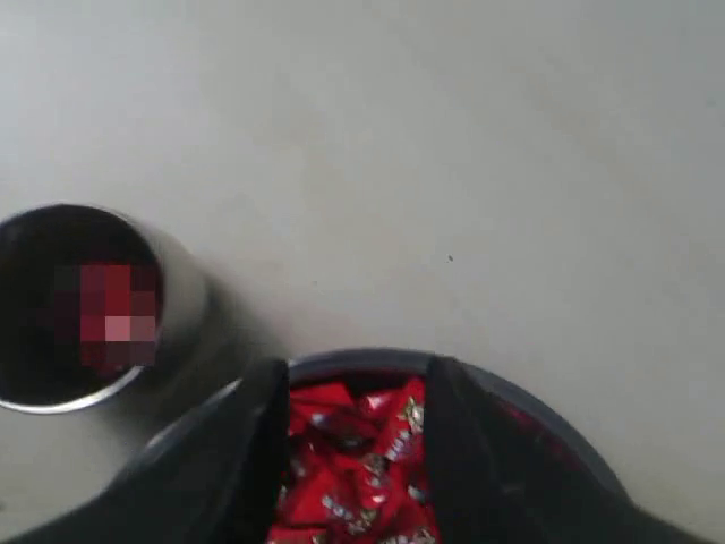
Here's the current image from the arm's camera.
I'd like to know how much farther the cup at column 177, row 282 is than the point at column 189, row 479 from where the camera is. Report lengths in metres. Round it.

0.12

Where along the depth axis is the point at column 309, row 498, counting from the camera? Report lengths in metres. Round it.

0.21

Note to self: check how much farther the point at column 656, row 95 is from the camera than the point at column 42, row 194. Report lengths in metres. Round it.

0.04

